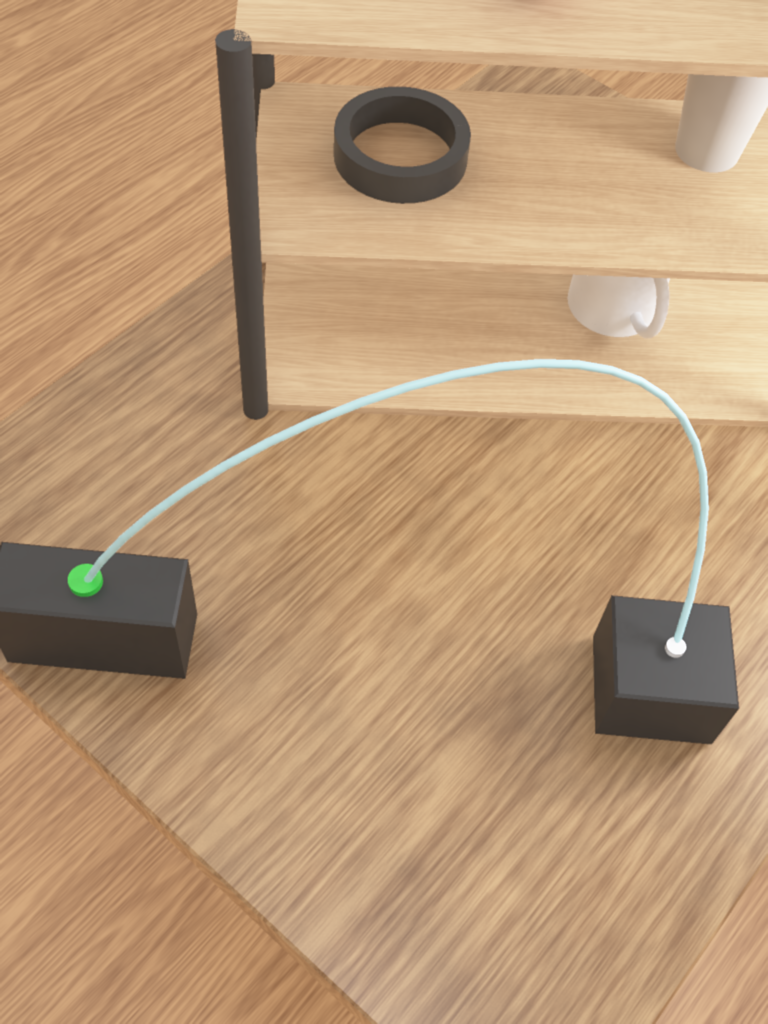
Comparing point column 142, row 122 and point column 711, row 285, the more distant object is point column 142, row 122.
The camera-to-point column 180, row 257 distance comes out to 194.2 cm.
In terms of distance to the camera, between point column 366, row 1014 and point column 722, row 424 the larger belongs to point column 722, row 424.
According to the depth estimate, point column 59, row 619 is 74.5 cm from the camera.
